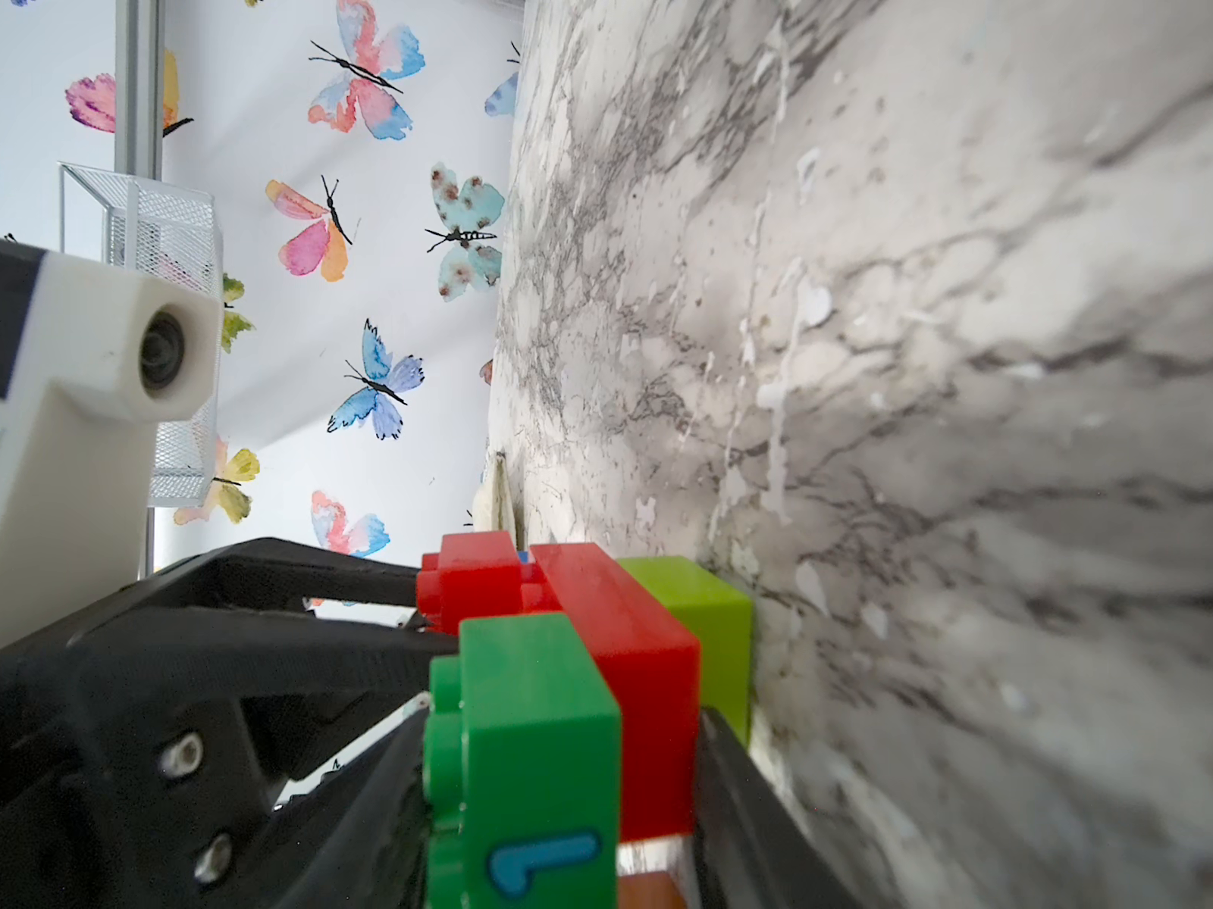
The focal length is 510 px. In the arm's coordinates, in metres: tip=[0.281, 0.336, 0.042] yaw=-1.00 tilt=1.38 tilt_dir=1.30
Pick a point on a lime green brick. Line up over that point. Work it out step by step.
Lime green brick: at (703, 601)
Going straight down, the gripper lands at: (556, 742)
Error right in the picture ≈ 0.011 m
Error up in the picture ≈ 0.024 m
Picture right, in the arm's axes = (cos(yaw), sin(yaw)) = (cos(-1.00), sin(-1.00)) = (0.540, -0.841)
Picture up, in the arm's axes = (-sin(yaw), cos(yaw)) = (0.841, 0.540)
Move = error right · picture right + error up · picture up = 0.011 · (0.540, -0.841) + 0.024 · (0.841, 0.540) = (0.026, 0.004) m
Goal = tip + move = (0.281, 0.336) + (0.026, 0.004) = (0.307, 0.340) m
Length of the move = √(0.026² + 0.004²) = 0.026 m
Lined up before the move (within 0.02 m)? 0.026 ≥ 0.02, so no
